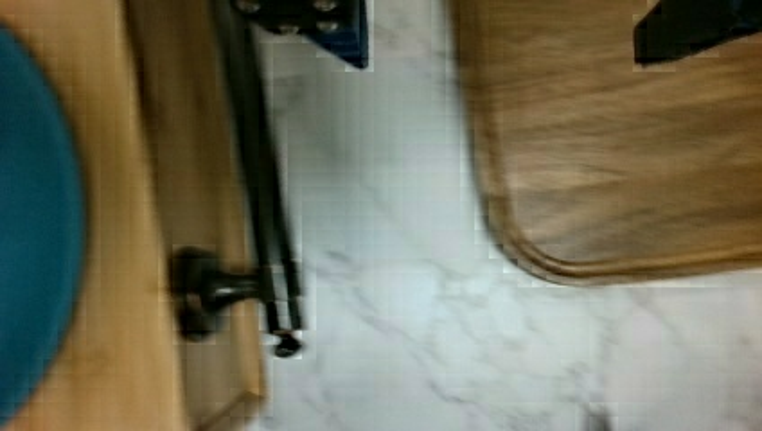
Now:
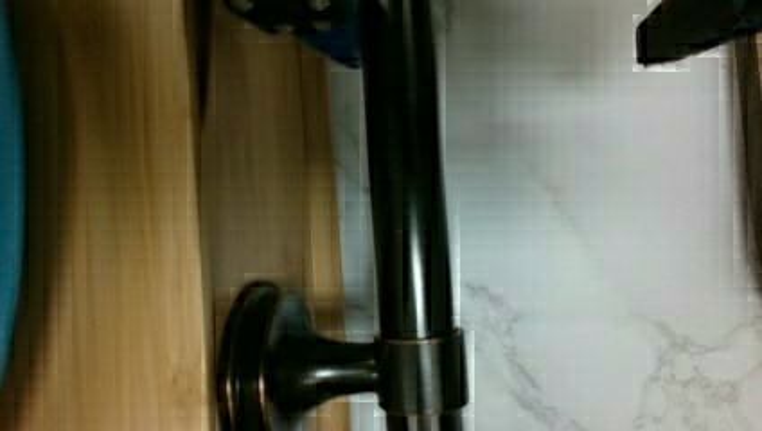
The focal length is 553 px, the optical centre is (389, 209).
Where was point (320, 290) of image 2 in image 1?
[234, 260]
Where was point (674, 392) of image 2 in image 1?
[450, 303]
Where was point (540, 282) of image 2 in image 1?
[370, 246]
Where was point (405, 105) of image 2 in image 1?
[261, 148]
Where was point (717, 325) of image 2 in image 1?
[471, 262]
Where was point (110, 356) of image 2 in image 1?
[121, 272]
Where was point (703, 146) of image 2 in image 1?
[455, 159]
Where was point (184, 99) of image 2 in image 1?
[149, 154]
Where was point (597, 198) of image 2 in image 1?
[399, 193]
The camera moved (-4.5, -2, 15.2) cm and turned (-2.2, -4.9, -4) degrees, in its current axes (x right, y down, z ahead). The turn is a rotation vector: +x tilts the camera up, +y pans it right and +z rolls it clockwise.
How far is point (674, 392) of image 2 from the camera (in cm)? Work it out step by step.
Match in image 1: (450, 303)
Lens distortion: small
Without the rotation = (450, 303) rotated by (2.2, 4.9, 4) degrees = (492, 288)
Disparity in x = 492 - 674 = -182 px
Pixels from centre = 492 - 389 = 103 px
Depth = (focal length * move right - pixels from centre * move ahead) / disparity = (553 * (-4.5) - 103 * 15.2) / (-182) = (-2488.5 - 1565.6) / (-182) = -4054.1 / (-182) = 22.3 cm
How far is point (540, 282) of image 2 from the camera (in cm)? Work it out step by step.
Match in image 1: (370, 246)
Lens distortion: small
Without the rotation = (370, 246) rotated by (2.2, 4.9, 4) degrees = (415, 225)
Disparity in x = 415 - 540 = -125 px
Pixels from centre = 415 - 389 = 26 px
Depth = (focal length * move right - pixels from centre * move ahead) / disparity = (553 * (-4.5) - 26 * 15.2) / (-125) = (-2488.5 - 395.2) / (-125) = -2883.7 / (-125) = 23.1 cm
